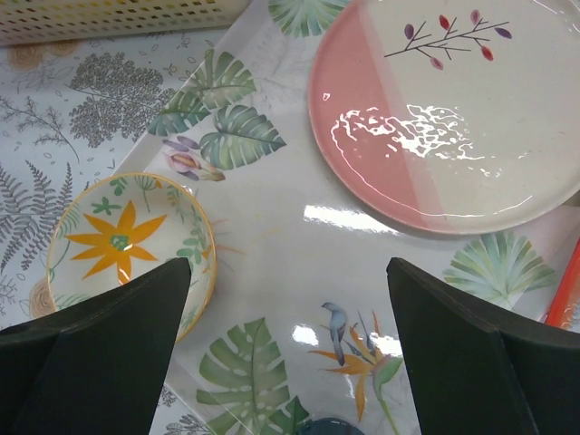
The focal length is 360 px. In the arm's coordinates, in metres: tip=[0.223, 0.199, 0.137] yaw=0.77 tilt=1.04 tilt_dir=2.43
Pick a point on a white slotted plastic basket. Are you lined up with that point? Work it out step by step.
White slotted plastic basket: at (29, 22)
Going straight down, the gripper lands at: (314, 273)
Error right in the picture ≈ -0.225 m
Error up in the picture ≈ 0.202 m
Picture right, in the arm's axes = (cos(yaw), sin(yaw)) = (cos(0.77), sin(0.77)) = (0.718, 0.696)
Picture up, in the arm's axes = (-sin(yaw), cos(yaw)) = (-0.696, 0.718)
Move = error right × picture right + error up × picture up = -0.225 × (0.718, 0.696) + 0.202 × (-0.696, 0.718) = (-0.302, -0.012) m
Goal = tip + move = (0.223, 0.199) + (-0.302, -0.012) = (-0.079, 0.187) m
Distance to move = √((-0.302)² + (-0.012)²) = 0.302 m
Lined up (within 0.02 m)? 0.302 ≥ 0.02, so no
